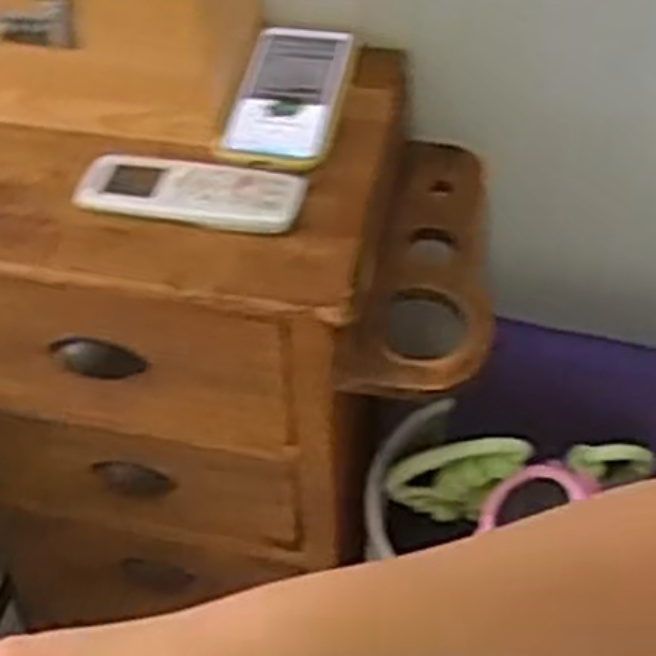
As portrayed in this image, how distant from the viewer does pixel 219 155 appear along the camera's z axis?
2.592 feet

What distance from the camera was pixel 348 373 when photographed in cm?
77.4

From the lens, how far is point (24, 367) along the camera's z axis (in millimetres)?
851

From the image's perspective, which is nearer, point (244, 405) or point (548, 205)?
point (244, 405)

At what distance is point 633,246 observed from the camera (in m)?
0.976

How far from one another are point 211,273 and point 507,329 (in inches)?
13.03

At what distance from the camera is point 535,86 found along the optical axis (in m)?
0.856

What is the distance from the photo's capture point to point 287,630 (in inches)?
14.23

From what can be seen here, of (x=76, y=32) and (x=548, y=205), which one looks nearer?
(x=76, y=32)

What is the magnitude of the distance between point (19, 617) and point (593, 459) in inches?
27.38

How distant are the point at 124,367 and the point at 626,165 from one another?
0.450m

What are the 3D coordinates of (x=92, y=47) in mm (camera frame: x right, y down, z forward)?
(-172, -205, 752)

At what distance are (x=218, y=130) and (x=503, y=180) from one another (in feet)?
0.897

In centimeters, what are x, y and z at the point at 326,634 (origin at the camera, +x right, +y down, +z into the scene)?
(-0.1, 10.1, 36.4)

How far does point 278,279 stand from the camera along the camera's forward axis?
721 mm

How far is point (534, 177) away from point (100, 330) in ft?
1.296

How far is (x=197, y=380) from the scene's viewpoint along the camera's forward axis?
827 millimetres

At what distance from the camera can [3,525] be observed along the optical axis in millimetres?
1106

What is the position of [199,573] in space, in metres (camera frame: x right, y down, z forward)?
(-0.130, 0.244, 1.082)

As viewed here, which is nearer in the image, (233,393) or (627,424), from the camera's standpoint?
(233,393)

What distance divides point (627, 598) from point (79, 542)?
79.6 centimetres

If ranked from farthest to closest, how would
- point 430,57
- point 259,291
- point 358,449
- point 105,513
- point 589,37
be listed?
point 358,449 > point 105,513 > point 430,57 > point 589,37 > point 259,291

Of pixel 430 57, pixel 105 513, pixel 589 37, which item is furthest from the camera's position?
pixel 105 513
